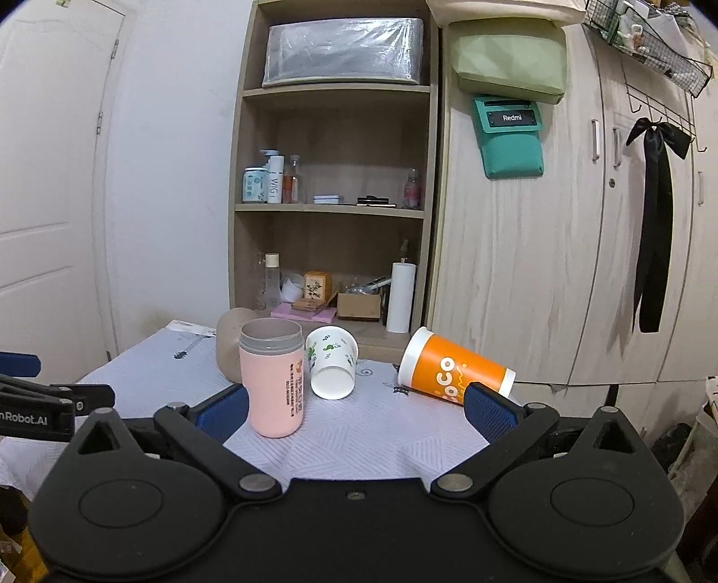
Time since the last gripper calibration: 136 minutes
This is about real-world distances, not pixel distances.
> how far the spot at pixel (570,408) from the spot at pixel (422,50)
98.8 cm
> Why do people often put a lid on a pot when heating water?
A lid keeps the heat in, so the water boils faster.
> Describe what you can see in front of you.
A black gripper with blue pads is in front of a table holding a pink container and some cups, with open shelves, pale cupboards and a white door behind.
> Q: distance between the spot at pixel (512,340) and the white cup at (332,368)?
49.7 cm
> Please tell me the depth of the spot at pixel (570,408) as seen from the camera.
72.9 cm
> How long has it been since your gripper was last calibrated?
It has been 136 minutes since the last gripper calibration.
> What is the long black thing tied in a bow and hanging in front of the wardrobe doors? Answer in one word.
Ribbon
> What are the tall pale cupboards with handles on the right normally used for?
They are normally used for storing clothes and other household things.
